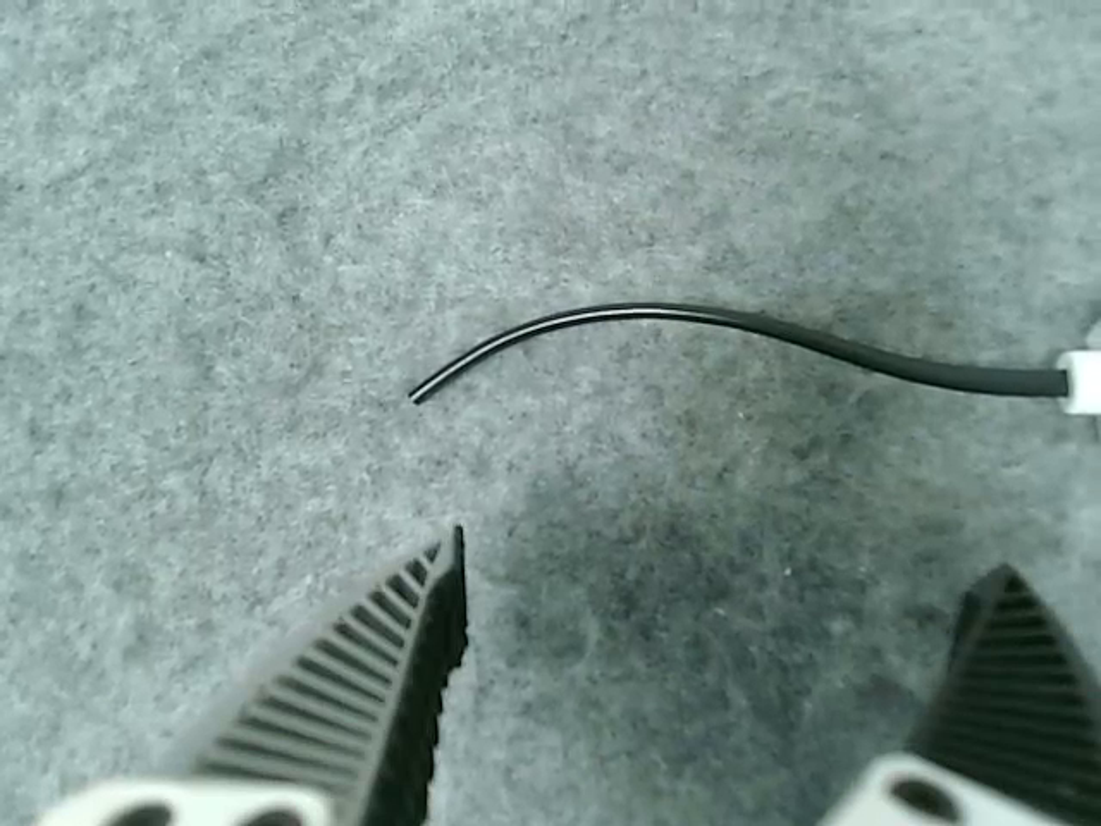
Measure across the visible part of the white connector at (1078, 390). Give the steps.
True span ≈ 1.1 cm
Edges: (1078, 351), (1078, 413)
Apparent span = 413 − 351 = 62 px
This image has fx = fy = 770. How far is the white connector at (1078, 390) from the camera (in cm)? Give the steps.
Depth = focal length × true span / apparent span = 770 × 1.1 / 62 = 13.7 cm
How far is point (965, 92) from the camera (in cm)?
16.6
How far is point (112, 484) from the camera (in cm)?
16.6
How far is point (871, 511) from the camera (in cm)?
14.4
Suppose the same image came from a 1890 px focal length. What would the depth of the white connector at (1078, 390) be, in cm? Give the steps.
Depth = focal length × true span / apparent span = 1890 × 1.1 / 62 = 33.5 cm
